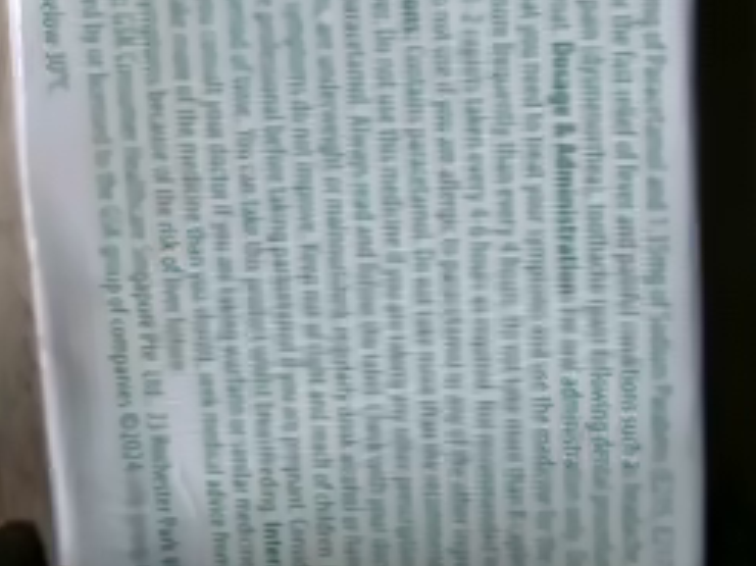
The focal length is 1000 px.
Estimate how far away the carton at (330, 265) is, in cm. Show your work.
Actual size ≈ 5.1 cm
Opposite edges: (32, 274), (699, 256)
Size in the image = √((699 − 32)² + (274 − 256)²) = 667 px
Depth = focal length × actual size / size in the image = 1000 × 5.1 / 667 = 7.6 cm
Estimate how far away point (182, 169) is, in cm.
7.6
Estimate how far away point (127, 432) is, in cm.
7.8
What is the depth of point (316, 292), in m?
0.076
